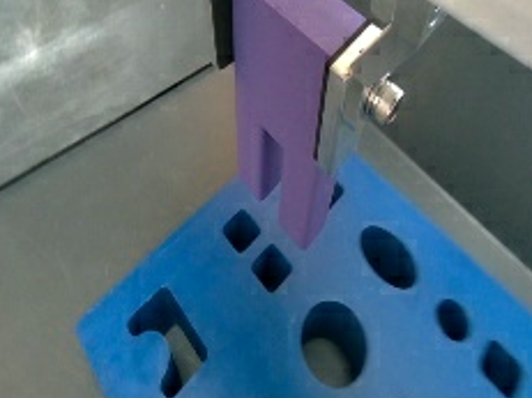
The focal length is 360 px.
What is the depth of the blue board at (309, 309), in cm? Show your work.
Real size ≈ 29.1 cm
Opposite edges: (93, 309), (523, 309)
Size in pixels = 523 − 93 = 430 px
Distance = focal length × real size ÷ size in pixels = 360 × 29.1 ÷ 430 = 24.4 cm
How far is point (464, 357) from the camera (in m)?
0.226
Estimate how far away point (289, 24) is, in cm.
11.9
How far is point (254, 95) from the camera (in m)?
0.156
